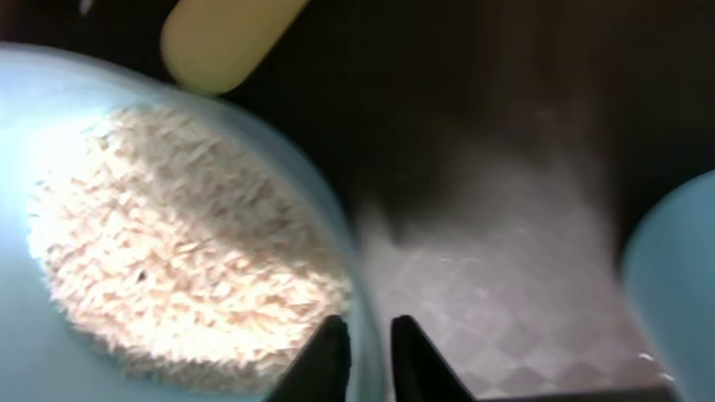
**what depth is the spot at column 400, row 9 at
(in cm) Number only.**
9.2

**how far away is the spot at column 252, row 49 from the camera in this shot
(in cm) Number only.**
9.4

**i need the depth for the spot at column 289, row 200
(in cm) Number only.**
10.5

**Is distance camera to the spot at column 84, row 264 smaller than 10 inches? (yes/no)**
Yes

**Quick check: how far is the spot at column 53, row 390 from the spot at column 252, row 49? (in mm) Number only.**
114

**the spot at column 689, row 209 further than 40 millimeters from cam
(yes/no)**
Yes

